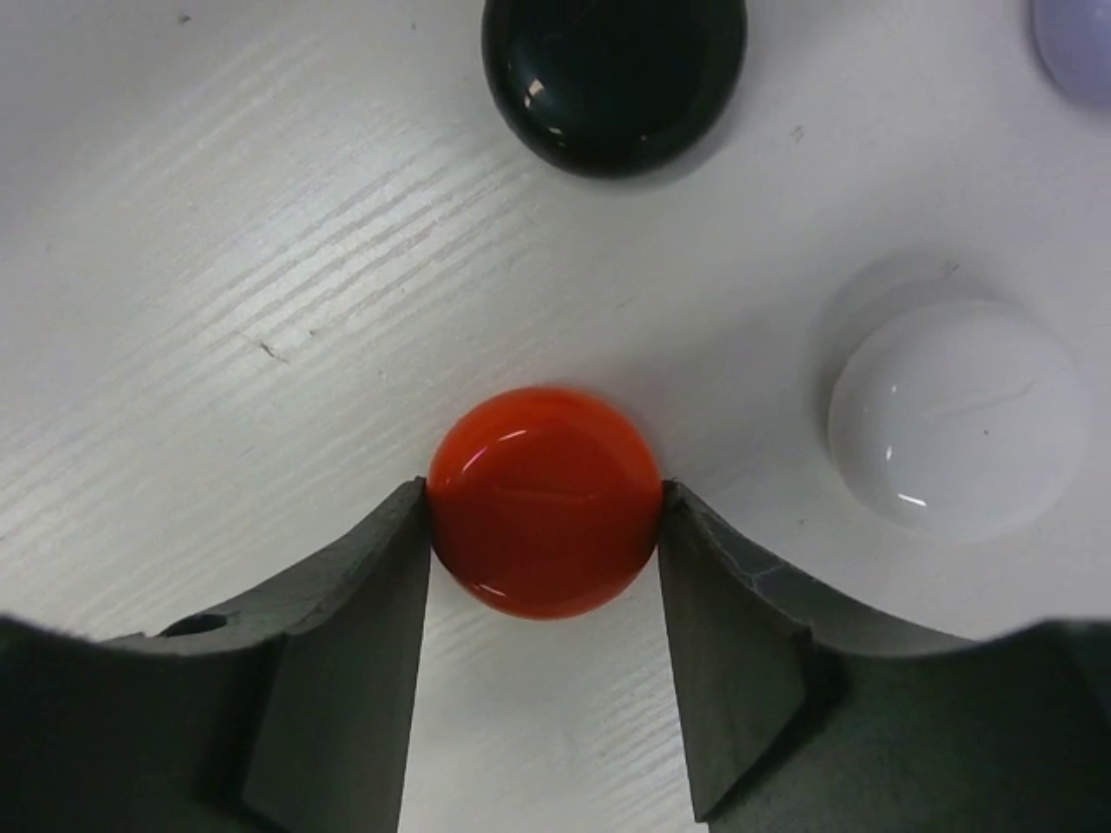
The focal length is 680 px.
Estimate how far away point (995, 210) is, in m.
0.14
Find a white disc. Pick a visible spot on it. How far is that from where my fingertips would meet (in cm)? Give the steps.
Where the fingertips would meet: at (547, 495), depth ~ 14.9 cm
White disc: at (959, 408), depth ~ 12.7 cm
Ahead = object depth - fingertip depth = 12.7 - 14.9 = -2.2 cm
Right of the fingertips ~ 7.8 cm
Down from the fingertips ~ -1.9 cm
Distance = sqrt(ahead**2 + right**2 + down**2) = sqrt((-2.2)**2 + 7.8**2 + (-1.9)**2) = 8.3 cm
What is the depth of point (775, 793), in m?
0.08
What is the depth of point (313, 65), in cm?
13.6
